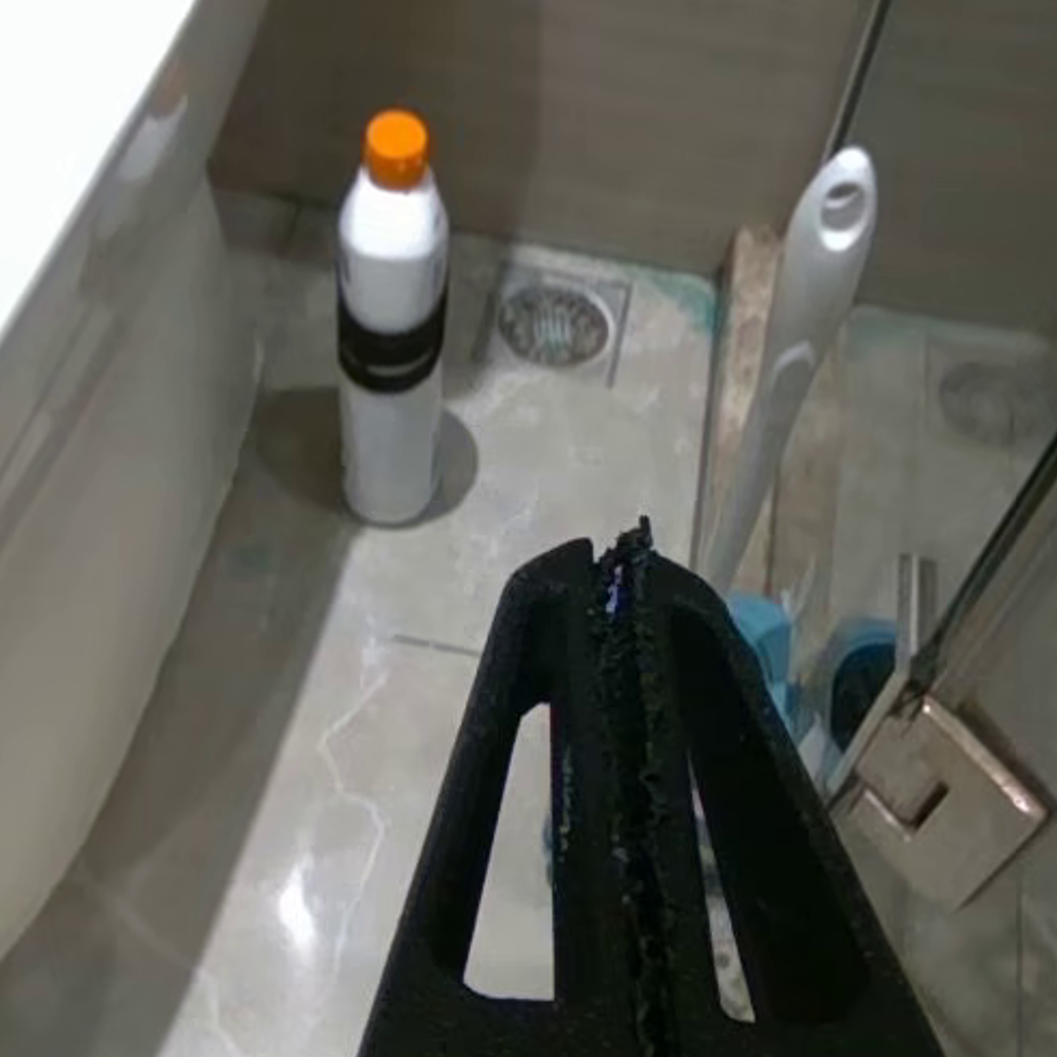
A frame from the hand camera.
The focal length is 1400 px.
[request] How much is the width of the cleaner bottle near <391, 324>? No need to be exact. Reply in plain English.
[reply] The span of the cleaner bottle near <391, 324> from edge to edge is 59 mm.
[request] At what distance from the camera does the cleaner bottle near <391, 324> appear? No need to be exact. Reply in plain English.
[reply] Measured from the camera, the cleaner bottle near <391, 324> is 763 mm away.
